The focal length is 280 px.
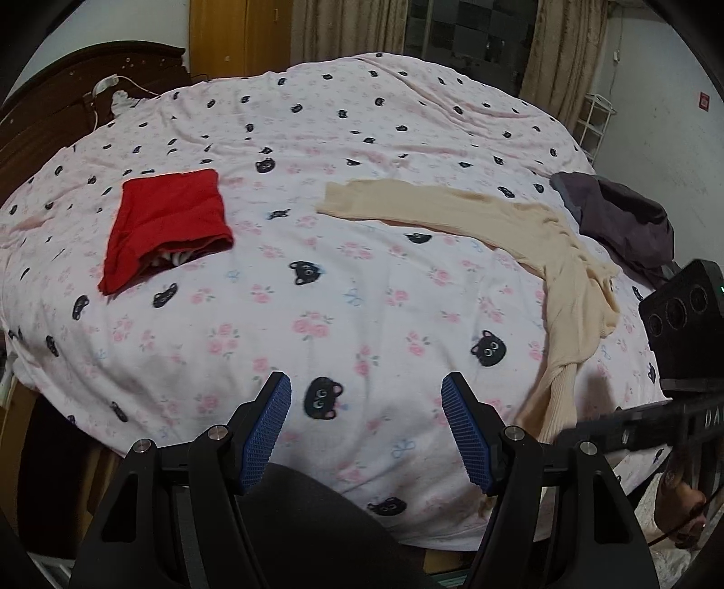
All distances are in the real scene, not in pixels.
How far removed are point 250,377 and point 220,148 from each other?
56.6 cm

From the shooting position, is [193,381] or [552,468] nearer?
[552,468]

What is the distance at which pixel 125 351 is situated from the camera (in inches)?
7.15

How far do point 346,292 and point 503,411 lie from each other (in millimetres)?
159

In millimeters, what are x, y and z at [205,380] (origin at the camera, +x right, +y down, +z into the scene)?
(-123, 57, 186)

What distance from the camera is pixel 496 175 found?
468mm

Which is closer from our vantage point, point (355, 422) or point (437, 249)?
point (355, 422)

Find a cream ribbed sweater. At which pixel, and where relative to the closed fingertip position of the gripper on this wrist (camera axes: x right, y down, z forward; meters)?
[561,267], offset (0.246, -0.083, 0.147)

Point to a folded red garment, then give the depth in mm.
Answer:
(168, 227), 238 mm

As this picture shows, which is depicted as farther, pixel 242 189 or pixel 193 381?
pixel 242 189

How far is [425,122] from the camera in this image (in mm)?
686

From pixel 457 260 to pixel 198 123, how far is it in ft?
2.770

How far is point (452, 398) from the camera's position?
0.105 m

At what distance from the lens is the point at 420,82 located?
66.6 cm

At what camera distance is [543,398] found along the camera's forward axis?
0.169 meters

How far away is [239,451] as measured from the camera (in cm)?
6.9

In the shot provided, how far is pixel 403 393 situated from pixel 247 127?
0.779 meters

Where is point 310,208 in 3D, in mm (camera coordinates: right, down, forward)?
(-65, -122, 326)

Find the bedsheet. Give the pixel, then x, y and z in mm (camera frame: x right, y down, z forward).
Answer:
(317,281), at (-40, -22, 240)

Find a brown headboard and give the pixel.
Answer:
(54,104)

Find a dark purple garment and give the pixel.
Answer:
[620,218]

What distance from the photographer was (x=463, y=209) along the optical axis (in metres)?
0.362
